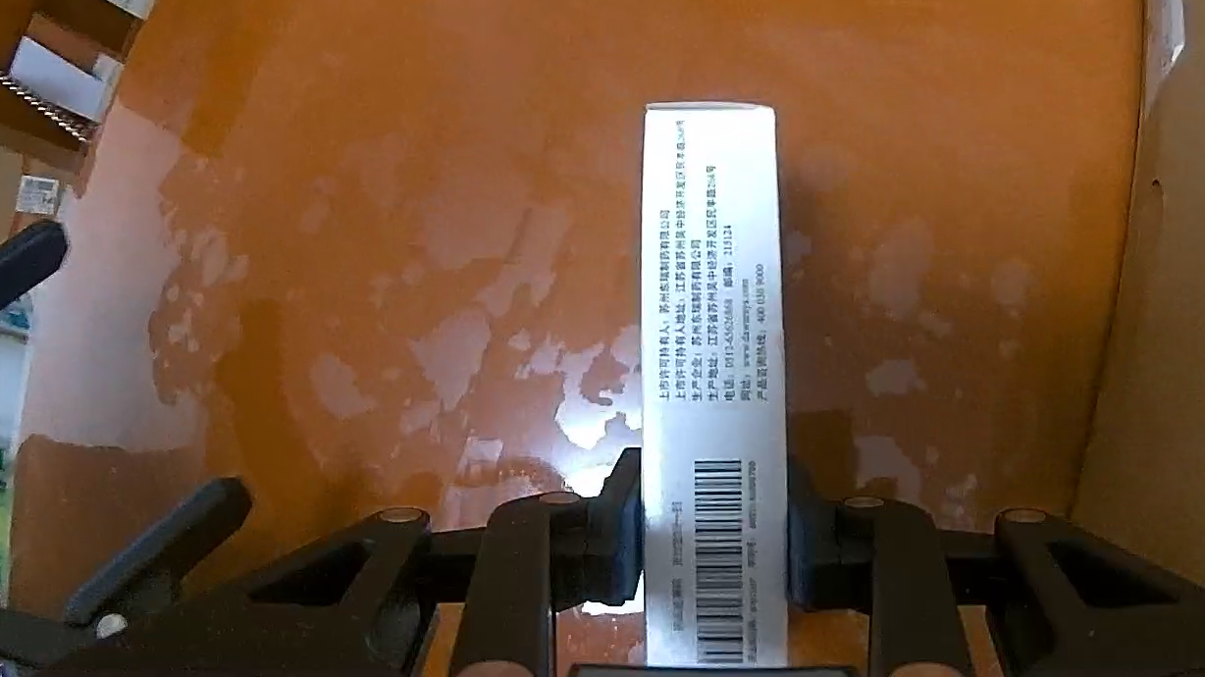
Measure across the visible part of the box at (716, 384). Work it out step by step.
Physical span ≈ 2.1 cm
Edges: (642, 385), (785, 384)
Apparent span = √((785 − 642)² + (385 − 384)²) = 143 px
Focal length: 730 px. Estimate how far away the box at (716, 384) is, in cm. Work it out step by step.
Distance = focal length × physical span / apparent span = 730 × 2.1 / 143 = 10.7 cm
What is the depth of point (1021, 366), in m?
0.18
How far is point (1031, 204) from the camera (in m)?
0.18
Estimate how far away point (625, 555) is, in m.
0.10
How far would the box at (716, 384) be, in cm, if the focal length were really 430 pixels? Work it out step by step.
Distance = focal length × physical span / apparent span = 430 × 2.1 / 143 = 6.3 cm
